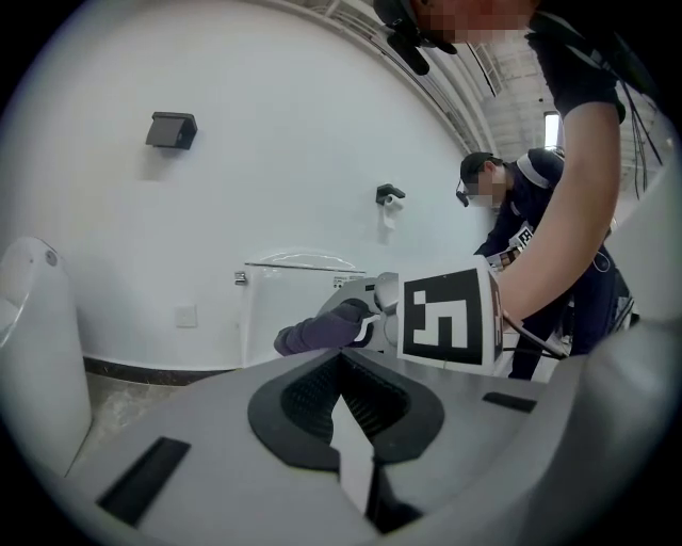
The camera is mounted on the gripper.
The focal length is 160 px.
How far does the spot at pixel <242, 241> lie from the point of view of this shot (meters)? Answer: 0.575 meters.
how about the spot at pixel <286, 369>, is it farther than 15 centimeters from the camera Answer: no
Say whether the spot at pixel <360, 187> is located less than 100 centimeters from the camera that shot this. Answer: yes
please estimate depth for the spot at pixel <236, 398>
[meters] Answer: 0.049 meters or so.
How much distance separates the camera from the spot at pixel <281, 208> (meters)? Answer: Close to 0.641 meters.
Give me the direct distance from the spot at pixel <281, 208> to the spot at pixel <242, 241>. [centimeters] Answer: ~21.5 centimeters
